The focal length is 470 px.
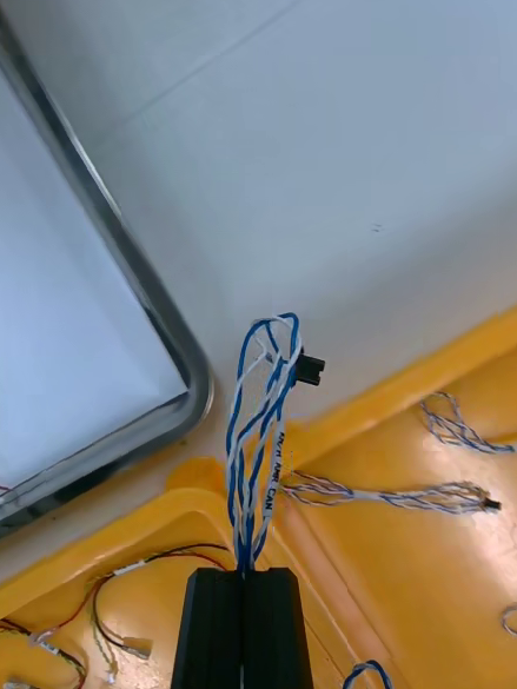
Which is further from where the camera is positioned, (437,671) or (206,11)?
(437,671)

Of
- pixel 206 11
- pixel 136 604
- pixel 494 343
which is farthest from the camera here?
pixel 136 604

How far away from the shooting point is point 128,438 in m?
0.299

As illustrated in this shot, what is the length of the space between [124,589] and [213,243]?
0.255 metres

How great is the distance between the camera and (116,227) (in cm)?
28.3

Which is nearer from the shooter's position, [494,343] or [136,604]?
[494,343]

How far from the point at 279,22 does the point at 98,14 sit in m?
0.110

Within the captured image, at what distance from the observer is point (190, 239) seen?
0.985 feet

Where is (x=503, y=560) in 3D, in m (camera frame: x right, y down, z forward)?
(0.175, 0.154, 0.331)

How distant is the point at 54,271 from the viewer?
0.980 ft

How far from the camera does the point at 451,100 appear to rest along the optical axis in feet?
0.953

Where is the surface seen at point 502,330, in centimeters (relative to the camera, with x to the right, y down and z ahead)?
(12.7, -0.7, 24.6)

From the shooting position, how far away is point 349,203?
0.299 meters

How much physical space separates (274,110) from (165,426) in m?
0.208

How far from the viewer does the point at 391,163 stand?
296mm

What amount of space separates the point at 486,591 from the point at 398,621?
0.067 m

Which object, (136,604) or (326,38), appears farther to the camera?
(136,604)

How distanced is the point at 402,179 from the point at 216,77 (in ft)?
0.431

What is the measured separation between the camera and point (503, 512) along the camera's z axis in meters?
0.326

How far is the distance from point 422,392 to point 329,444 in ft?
0.185

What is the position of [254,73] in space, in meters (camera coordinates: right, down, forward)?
(-0.002, -0.166, 0.286)

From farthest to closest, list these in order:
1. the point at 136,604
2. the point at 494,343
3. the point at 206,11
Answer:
1. the point at 136,604
2. the point at 206,11
3. the point at 494,343

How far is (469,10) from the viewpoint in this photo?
0.284m
